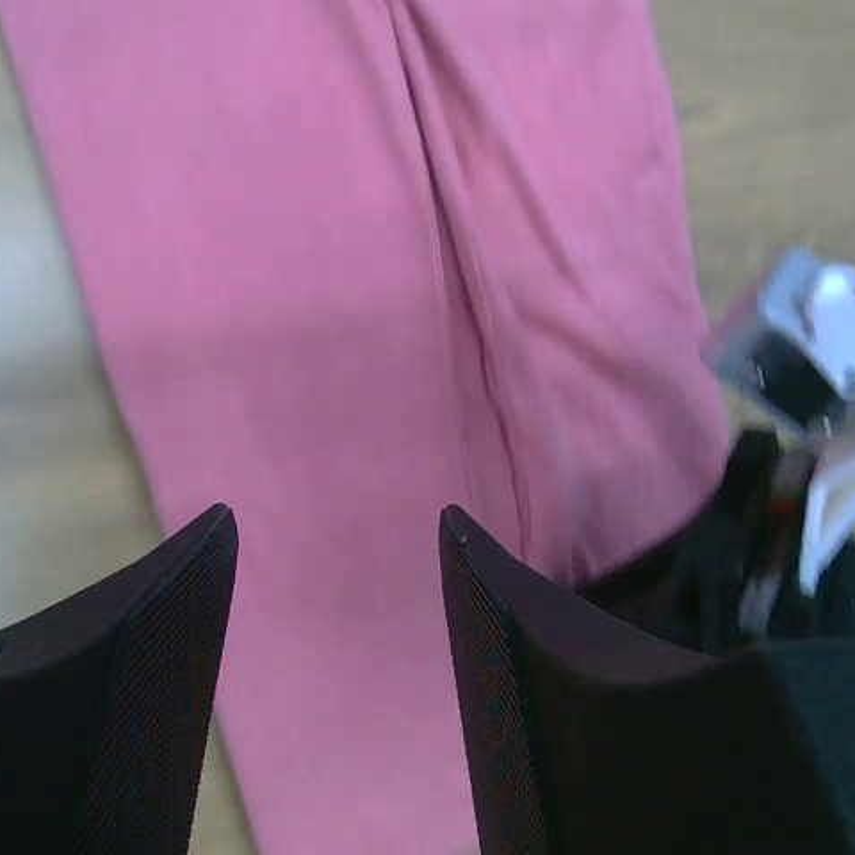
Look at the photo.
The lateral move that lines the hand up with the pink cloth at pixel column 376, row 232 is 0.011 metres to the right.
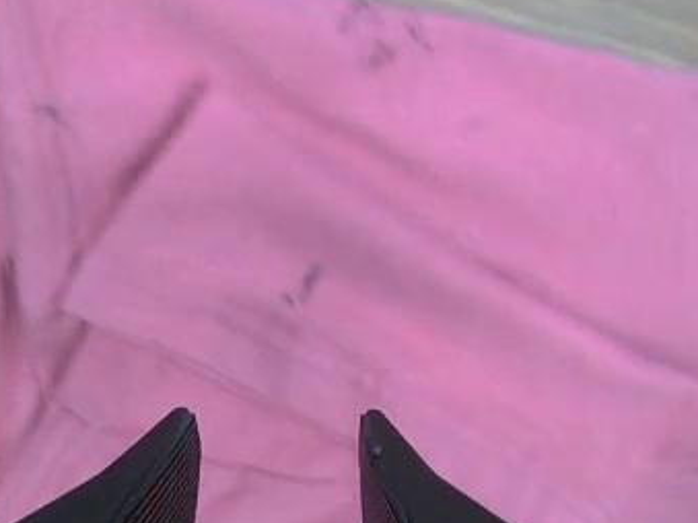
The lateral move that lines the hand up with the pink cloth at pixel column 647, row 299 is 0.124 metres to the right.
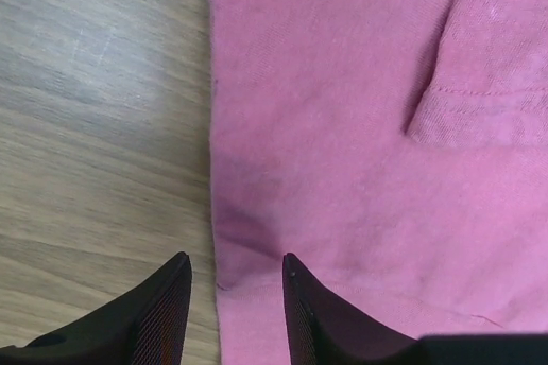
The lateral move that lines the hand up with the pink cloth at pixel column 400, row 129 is 0.057 metres to the right.
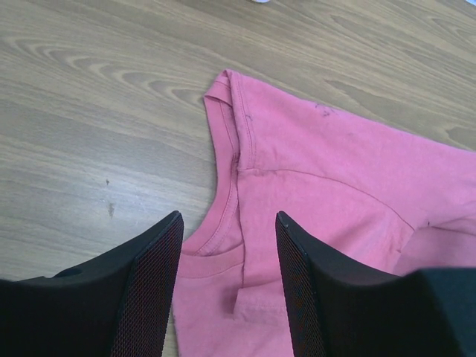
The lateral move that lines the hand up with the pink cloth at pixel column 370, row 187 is 0.159 metres to the right.
